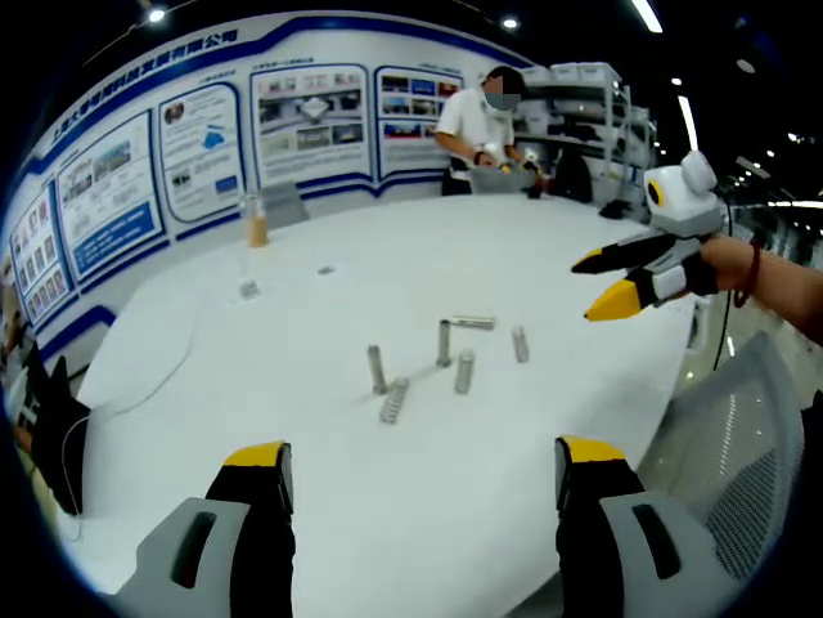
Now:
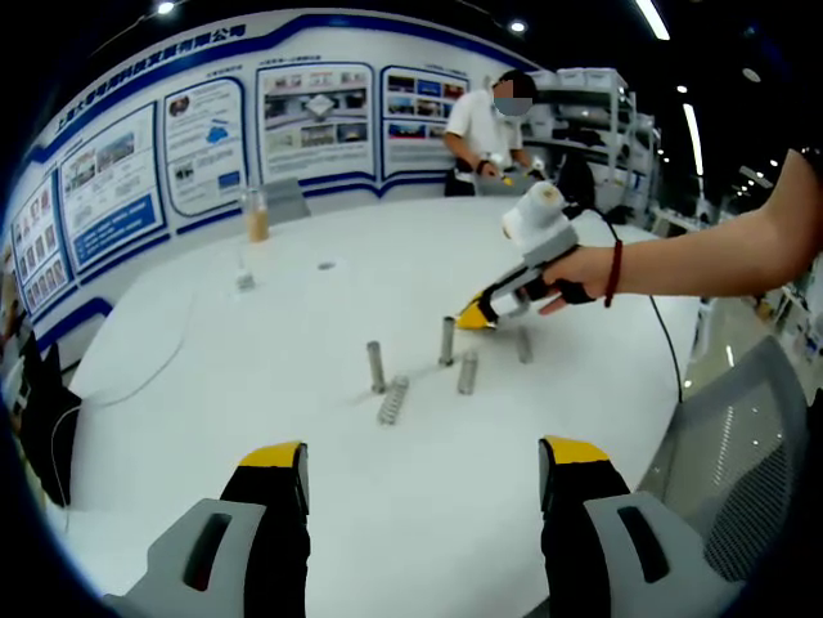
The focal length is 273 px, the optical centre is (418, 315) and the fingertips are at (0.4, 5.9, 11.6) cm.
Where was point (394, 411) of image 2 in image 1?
[395, 411]
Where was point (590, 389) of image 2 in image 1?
[586, 385]
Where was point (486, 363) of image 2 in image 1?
[482, 363]
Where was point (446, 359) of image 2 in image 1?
[444, 360]
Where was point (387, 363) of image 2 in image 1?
[387, 366]
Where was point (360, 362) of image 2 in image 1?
[361, 365]
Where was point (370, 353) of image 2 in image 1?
[371, 356]
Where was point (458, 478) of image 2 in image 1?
[457, 473]
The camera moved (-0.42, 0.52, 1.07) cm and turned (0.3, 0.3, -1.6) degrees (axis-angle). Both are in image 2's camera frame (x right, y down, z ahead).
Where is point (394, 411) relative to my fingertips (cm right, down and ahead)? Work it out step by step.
In image 1: (395, 411)
Lens distortion: small
Without the rotation = (395, 411) rotated by (-0.3, -0.3, 1.6) degrees = (391, 412)
Disparity in x = 391 - 394 = -3 px, too small to triangulate
Depth ≈ 24.4 cm
Right of the camera ≈ -2.2 cm
Down from the camera ≈ 8.9 cm
From the fingertips = (right, down, depth) - fingertips = (-2.2, 8.9, 24.4) - (0.4, 5.9, 11.6) = (-2.6, 3.0, 12.8) cm
Between the fingers? no
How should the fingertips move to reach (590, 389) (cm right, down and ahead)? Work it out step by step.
In image 1: (586, 385)
Lens distortion: too large to triangulate
Depth ≈ 25.5 cm
Right of the camera ≈ 19.4 cm
Down from the camera ≈ 8.3 cm
From the fingertips = (right, down, depth) - fingertips = (19.4, 8.3, 25.5) - (0.4, 5.9, 11.6) = (19.0, 2.4, 13.9) cm
Between the fingers? no
